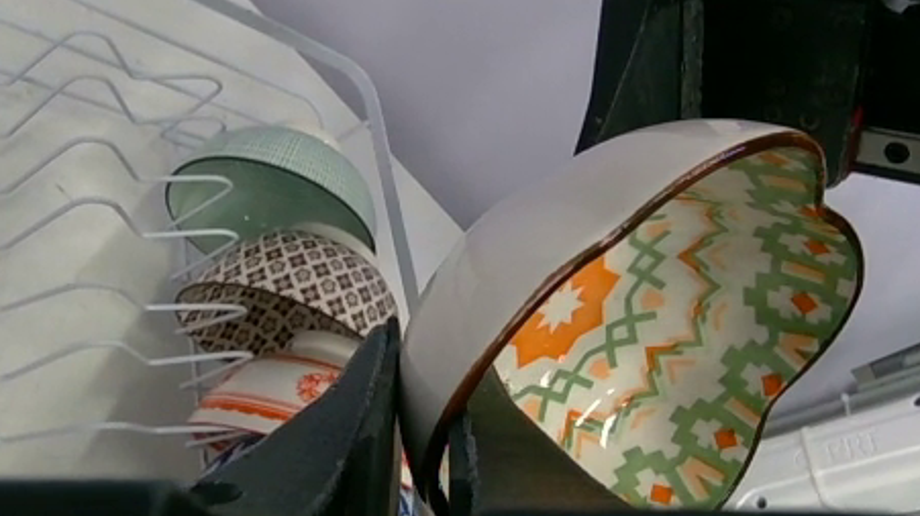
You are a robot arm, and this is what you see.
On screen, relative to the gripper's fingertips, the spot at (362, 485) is lower.
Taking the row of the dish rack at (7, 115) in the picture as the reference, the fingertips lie below it.
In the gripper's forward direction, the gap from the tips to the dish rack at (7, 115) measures 23.5 cm.
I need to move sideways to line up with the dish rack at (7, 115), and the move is 23.7 cm left.
